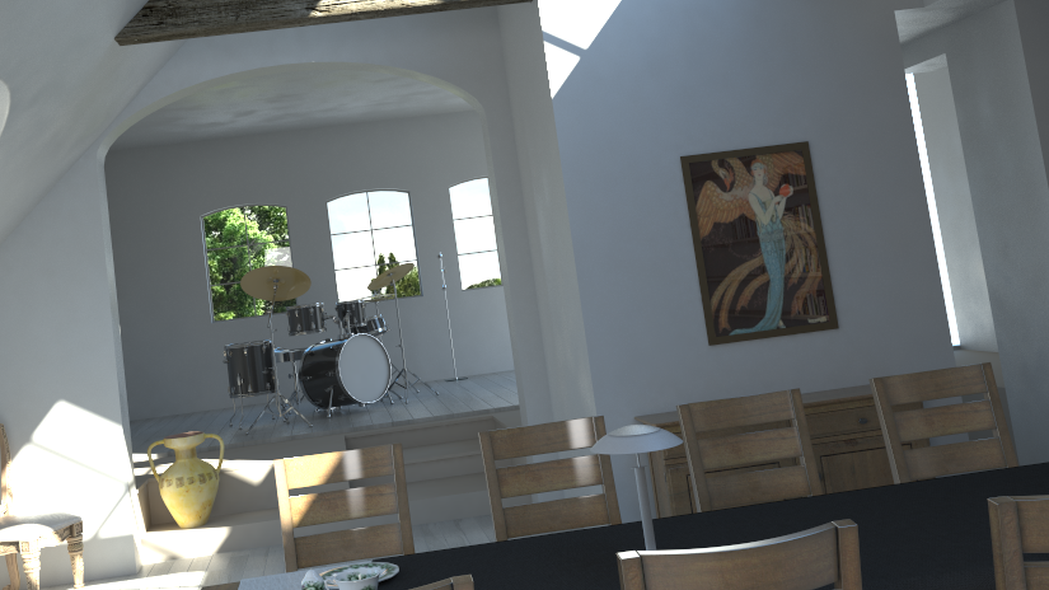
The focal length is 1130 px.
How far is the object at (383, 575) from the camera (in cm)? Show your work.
Endpoints: (323, 582), (397, 565)
Real span ≈ 21.8 cm
Span in pixels = √((397 - 323)² + (582 - 565)²) = 76 px
Depth = focal length · real span / span in pixels = 1130 · 21.8 / 76 = 324.1 cm
